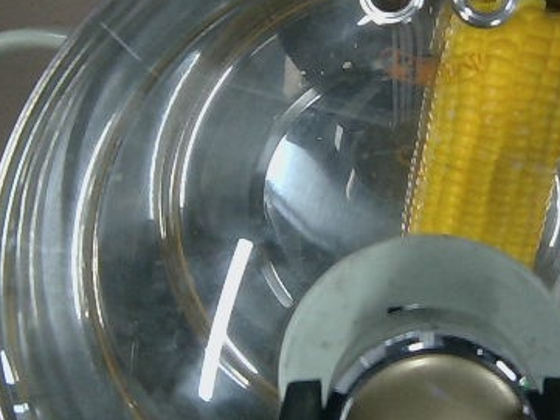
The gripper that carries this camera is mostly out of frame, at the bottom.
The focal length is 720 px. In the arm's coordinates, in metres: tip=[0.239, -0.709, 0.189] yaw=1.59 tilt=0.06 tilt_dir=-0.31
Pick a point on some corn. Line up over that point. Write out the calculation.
Corn: at (501, 101)
Spot straight below the gripper: (431, 419)
Gap right in the image ~ 0.027 m
Gap up in the image ~ 0.062 m
Image right, in the arm's axes = (cos(yaw), sin(yaw)) = (cos(1.59), sin(1.59)) = (-0.019, 1.000)
Image up, in the arm's axes = (-sin(yaw), cos(yaw)) = (-1.000, -0.019)
Move = gap right * image right + gap up * image up = 0.027 * (-0.019, 1.000) + 0.062 * (-1.000, -0.019) = (-0.063, 0.026) m
Goal = tip + move = (0.239, -0.709) + (-0.063, 0.026) = (0.176, -0.683) m
Length of the move = sqrt((-0.063)**2 + 0.026**2) = 0.068 m
Lined up already (within 0.02 m)? 0.068 >= 0.02, so no
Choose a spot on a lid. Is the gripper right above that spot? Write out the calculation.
Lid: at (211, 144)
Spot straight below the gripper: (431, 419)
Gap right in the image ~ -0.076 m
Gap up in the image ~ 0.045 m
Image right, in the arm's axes = (cos(yaw), sin(yaw)) = (cos(1.59), sin(1.59)) = (-0.019, 1.000)
Image up, in the arm's axes = (-sin(yaw), cos(yaw)) = (-1.000, -0.019)
Move = gap right * image right + gap up * image up = -0.076 * (-0.019, 1.000) + 0.045 * (-1.000, -0.019) = (-0.044, -0.077) m
Goal = tip + move = (0.239, -0.709) + (-0.044, -0.077) = (0.195, -0.786) m
Length of the move = sqrt((-0.044)**2 + (-0.077)**2) = 0.089 m
Lined up (within 0.02 m)? 0.089 >= 0.02, so no
